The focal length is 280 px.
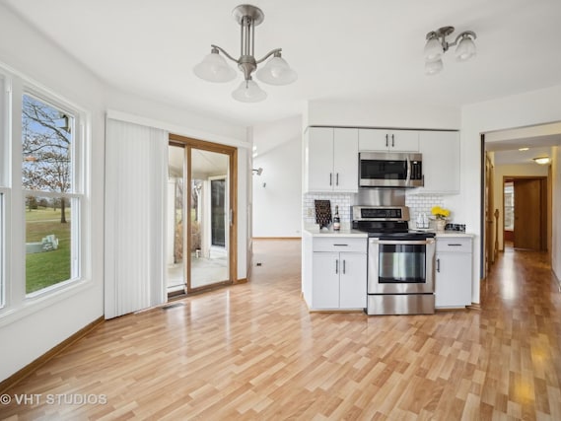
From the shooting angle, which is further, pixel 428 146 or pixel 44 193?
pixel 428 146

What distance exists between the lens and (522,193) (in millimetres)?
7973

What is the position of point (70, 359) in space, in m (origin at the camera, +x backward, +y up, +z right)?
(-2.21, -1.16, -1.64)

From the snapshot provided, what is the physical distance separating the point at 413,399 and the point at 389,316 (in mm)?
1374

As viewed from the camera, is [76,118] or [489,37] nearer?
[489,37]

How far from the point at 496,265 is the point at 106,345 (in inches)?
269

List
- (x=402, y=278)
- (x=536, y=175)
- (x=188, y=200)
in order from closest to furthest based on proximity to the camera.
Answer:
(x=402, y=278) < (x=188, y=200) < (x=536, y=175)

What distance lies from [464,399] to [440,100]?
2.96 m

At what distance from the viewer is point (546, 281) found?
4521 millimetres

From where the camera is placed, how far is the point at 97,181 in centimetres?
282

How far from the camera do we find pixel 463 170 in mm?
3440

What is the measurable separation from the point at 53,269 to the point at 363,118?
3477 millimetres

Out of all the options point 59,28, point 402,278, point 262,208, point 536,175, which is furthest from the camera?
point 262,208

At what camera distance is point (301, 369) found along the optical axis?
6.78 feet

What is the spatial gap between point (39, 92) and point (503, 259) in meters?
8.37

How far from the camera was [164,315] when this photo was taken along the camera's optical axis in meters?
3.10

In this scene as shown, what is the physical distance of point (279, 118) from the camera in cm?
406

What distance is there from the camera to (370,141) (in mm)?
3412

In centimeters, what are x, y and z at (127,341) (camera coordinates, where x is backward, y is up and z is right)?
(-250, -116, -135)

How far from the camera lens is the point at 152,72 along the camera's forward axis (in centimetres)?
266

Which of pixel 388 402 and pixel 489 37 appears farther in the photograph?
pixel 489 37

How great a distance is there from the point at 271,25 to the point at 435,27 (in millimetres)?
1131

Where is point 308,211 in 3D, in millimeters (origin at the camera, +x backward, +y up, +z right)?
(-3647, -12, 356)
